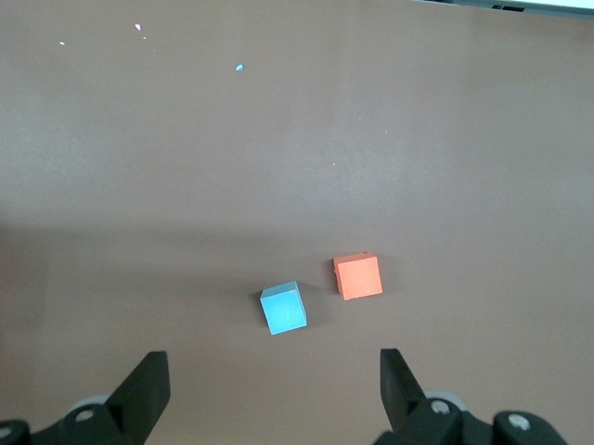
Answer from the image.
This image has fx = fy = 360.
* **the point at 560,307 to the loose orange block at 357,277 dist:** 15 inches
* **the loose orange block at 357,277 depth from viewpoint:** 22 inches
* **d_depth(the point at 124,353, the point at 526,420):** 21 inches
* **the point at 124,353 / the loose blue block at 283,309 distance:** 12 inches
